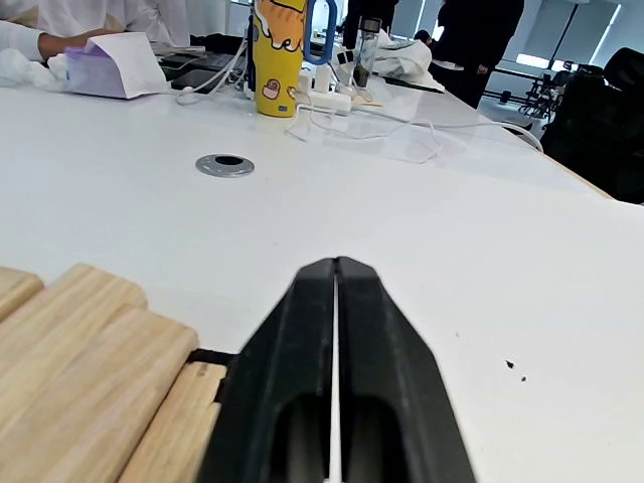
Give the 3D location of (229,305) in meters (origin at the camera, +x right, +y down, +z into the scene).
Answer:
(-0.054, 0.028, 0.171)

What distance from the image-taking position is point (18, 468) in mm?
83

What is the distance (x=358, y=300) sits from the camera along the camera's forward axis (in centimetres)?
7.4

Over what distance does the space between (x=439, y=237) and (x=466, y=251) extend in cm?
2.5

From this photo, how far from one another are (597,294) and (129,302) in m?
0.310

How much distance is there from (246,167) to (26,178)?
0.182 meters

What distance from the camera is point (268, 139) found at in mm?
428

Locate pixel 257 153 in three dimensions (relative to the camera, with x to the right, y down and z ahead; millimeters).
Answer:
(-86, -126, 377)

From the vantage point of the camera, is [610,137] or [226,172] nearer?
[226,172]

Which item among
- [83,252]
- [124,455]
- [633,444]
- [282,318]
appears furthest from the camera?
[83,252]

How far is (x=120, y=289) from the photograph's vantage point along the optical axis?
139mm

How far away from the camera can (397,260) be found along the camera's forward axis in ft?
0.762

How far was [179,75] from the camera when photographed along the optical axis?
0.693 m

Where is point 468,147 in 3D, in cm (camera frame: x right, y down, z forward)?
(25.7, -19.7, 55.7)

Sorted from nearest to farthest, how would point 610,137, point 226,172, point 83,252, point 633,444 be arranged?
point 633,444, point 83,252, point 226,172, point 610,137

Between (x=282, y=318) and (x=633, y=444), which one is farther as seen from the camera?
(x=633, y=444)

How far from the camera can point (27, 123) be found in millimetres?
347

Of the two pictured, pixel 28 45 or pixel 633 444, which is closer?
pixel 633 444

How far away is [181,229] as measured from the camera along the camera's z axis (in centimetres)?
22.2

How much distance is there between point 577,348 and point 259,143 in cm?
38.8

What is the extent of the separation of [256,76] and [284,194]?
13.48 inches

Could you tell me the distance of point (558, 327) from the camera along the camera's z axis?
7.74 inches

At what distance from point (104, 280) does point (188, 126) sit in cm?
35.3
